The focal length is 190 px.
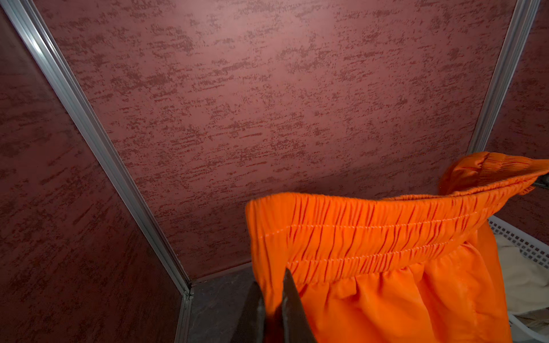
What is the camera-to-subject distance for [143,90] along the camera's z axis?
17.52 inches

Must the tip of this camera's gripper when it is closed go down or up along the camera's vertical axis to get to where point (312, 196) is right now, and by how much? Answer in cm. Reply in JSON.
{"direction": "up", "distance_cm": 3.7}

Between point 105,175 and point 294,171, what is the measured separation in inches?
19.96

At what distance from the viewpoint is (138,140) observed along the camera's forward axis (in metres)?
0.491

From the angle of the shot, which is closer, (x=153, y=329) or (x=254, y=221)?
(x=254, y=221)

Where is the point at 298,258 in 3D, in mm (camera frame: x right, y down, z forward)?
(16, 51, 118)

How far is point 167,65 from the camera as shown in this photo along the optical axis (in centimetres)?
43.2

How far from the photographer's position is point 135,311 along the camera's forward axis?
477mm

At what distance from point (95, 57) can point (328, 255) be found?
56.2 cm

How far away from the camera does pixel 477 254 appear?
0.629 ft

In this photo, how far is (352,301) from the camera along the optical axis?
0.486ft

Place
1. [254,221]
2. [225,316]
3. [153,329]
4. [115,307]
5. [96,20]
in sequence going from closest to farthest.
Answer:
1. [254,221]
2. [96,20]
3. [115,307]
4. [153,329]
5. [225,316]

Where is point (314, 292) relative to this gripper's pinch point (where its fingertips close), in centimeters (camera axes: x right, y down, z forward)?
(3.1, 3.0, 4.1)

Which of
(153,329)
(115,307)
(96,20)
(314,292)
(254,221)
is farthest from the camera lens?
(153,329)

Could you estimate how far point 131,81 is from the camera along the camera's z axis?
0.432 meters

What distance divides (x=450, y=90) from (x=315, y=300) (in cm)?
80.1

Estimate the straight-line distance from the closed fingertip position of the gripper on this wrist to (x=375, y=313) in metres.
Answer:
0.107

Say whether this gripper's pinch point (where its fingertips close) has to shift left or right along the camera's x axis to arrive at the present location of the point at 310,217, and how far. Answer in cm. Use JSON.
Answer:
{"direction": "right", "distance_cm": 2.3}

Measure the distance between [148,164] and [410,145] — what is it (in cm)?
84.5

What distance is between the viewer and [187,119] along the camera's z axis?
0.491 meters

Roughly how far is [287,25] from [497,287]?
1.742 feet

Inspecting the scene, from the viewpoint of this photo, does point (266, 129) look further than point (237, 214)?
No

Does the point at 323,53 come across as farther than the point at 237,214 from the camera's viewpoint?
No

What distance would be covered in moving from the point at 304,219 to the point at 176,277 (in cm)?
76.2

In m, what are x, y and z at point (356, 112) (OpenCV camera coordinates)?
(0.253, -0.161, 0.579)

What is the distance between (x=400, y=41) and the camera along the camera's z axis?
51.8cm

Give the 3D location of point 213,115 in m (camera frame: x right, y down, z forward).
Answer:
(-0.152, -0.131, 0.500)
